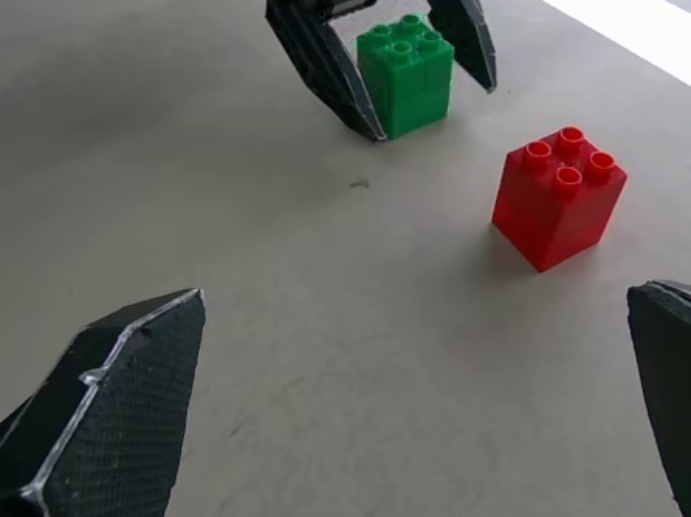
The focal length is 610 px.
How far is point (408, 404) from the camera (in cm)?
18.9
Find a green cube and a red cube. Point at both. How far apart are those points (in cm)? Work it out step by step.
Green cube: pixel (406, 71), depth ≈ 24.4 cm
Red cube: pixel (558, 194), depth ≈ 19.8 cm
Difference in the image plane ≈ 7.1 cm
Depth difference = 24.4 - 19.8 = 4.6 cm
Straight-line distance = √(difference in the image plane² + depth difference²) = √(7.1² + 4.6²) = 8.5 cm
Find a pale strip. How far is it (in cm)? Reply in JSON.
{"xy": [656, 36], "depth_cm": 31.9}
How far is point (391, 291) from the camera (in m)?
0.217
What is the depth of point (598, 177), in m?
0.201
